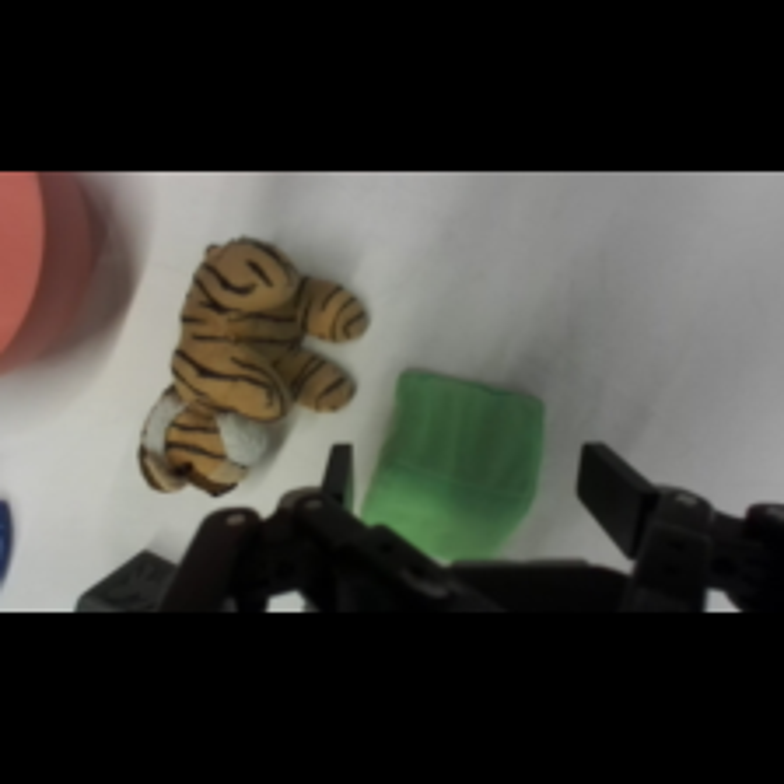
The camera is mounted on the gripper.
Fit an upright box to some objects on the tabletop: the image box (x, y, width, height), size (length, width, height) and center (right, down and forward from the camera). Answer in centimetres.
tiger plush toy: [140, 238, 228, 259], [12.1, 7.9, 7.5], [-6.7, -0.5, 21.3] cm

